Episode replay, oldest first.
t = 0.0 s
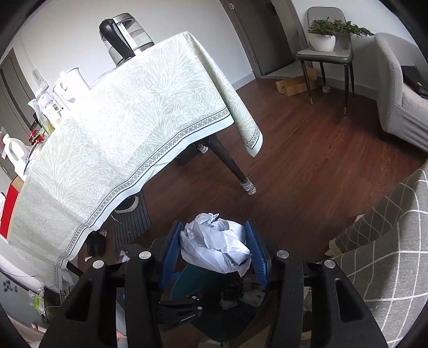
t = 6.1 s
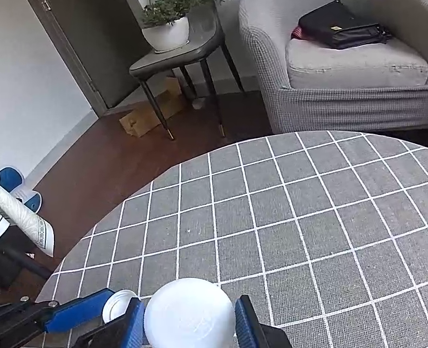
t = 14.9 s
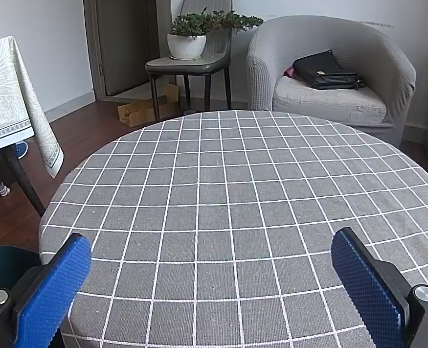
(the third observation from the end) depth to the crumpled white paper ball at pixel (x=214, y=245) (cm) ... 10
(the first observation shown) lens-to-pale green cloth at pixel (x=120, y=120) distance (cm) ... 32
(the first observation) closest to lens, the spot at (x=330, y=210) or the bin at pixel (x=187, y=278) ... bin at pixel (x=187, y=278)
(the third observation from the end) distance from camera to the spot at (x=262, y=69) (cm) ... 180
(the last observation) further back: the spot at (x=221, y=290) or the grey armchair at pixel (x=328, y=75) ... grey armchair at pixel (x=328, y=75)
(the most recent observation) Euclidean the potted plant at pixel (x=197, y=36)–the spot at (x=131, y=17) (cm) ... 148
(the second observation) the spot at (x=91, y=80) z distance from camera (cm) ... 222
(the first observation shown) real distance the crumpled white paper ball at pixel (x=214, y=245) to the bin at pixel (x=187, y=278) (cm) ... 39
